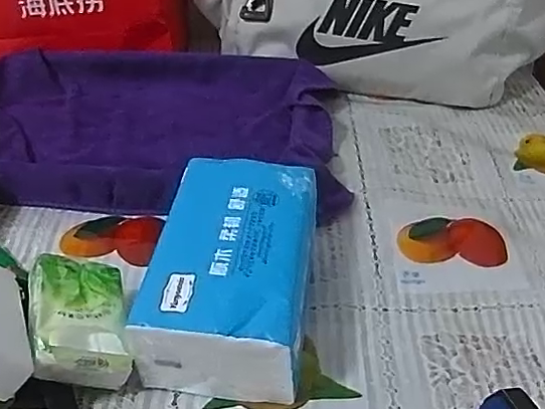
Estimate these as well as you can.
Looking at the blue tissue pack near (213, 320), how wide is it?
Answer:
8.9 cm
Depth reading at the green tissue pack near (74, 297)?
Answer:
34.9 cm
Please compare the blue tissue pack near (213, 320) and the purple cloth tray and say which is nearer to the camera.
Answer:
the blue tissue pack
